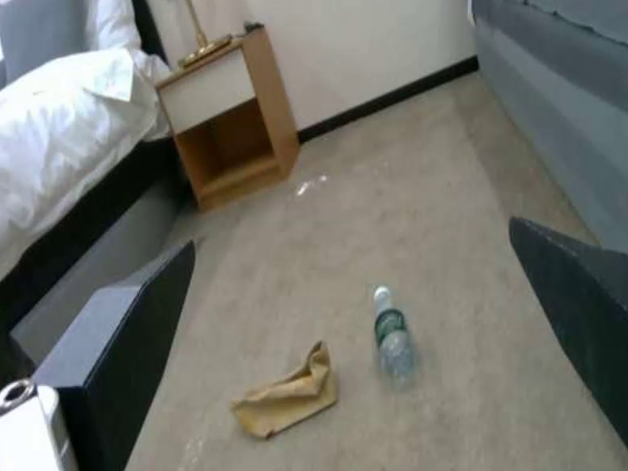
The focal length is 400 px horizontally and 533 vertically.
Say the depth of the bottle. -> Around 24.9 in
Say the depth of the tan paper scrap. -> Around 26.0 in
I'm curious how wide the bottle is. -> Around 2.3 in
